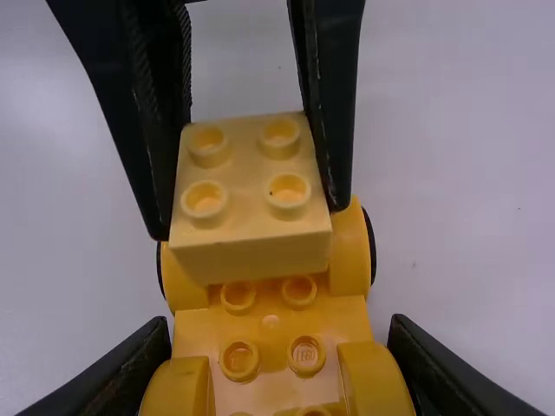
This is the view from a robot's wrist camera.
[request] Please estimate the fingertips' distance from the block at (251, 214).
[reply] ~4.2 cm
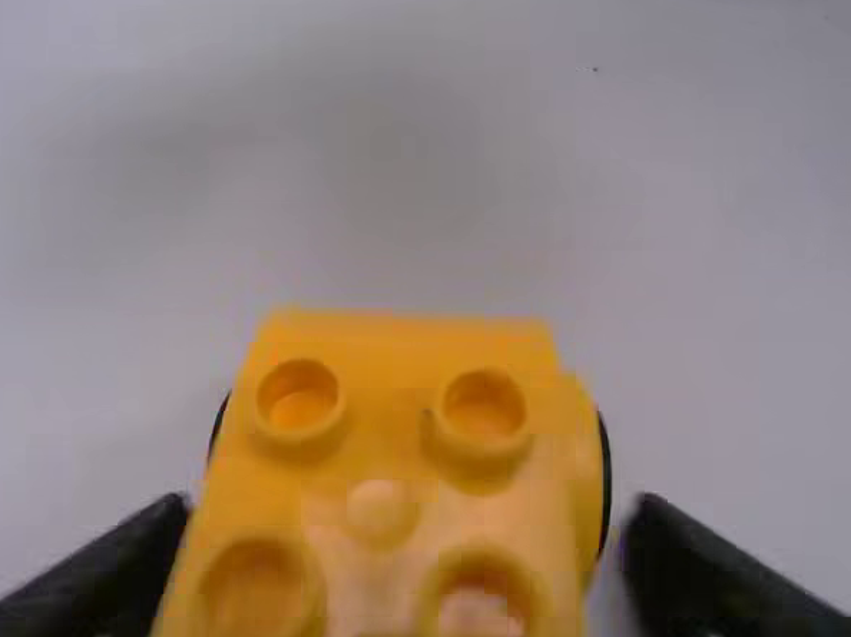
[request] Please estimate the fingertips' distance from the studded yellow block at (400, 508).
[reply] ~3.1 cm
